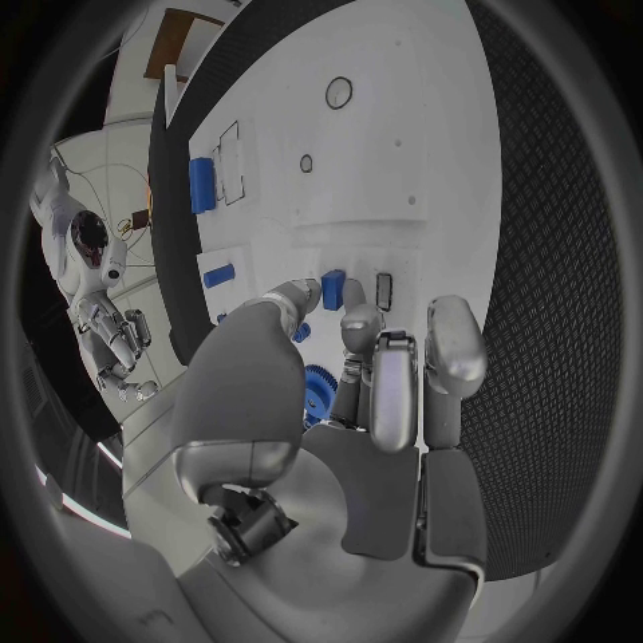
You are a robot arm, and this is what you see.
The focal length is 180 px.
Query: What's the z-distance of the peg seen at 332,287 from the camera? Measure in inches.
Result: 5.1 in
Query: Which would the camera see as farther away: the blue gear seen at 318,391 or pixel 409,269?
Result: the blue gear seen at 318,391
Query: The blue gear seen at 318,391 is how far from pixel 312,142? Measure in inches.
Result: 7.2 in
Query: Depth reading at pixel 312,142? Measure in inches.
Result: 4.5 in
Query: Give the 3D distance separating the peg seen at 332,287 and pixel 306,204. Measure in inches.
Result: 2.4 in
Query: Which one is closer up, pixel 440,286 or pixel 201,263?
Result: pixel 440,286
